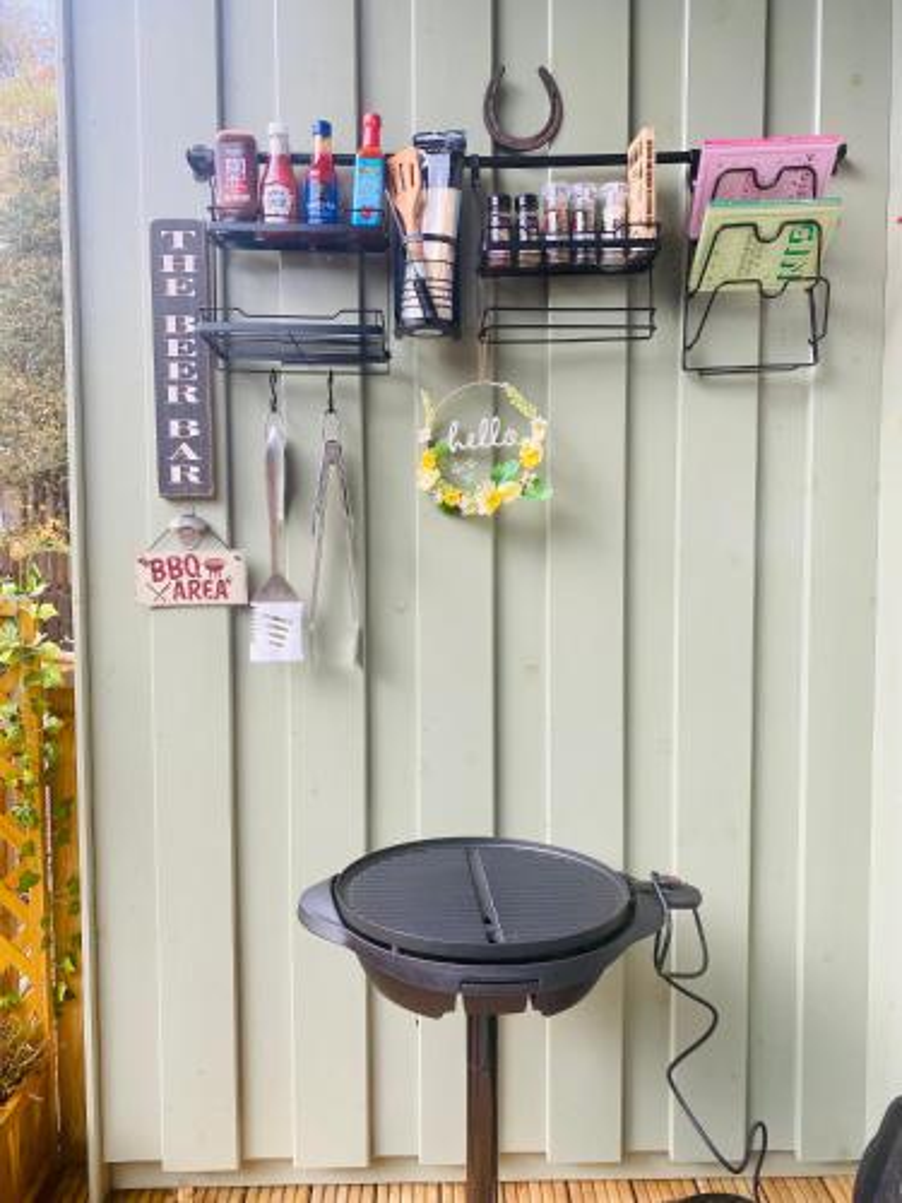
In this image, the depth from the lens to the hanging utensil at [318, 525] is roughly 1.46 meters.
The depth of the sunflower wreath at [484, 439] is 1.45 meters.
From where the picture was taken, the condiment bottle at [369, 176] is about 1.33 meters away.
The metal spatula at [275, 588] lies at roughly 1.45 meters from the camera.
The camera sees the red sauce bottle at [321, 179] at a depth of 1.34 meters.
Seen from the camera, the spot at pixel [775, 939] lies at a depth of 1.51 meters.
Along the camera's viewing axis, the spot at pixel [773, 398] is 1.48 meters out.
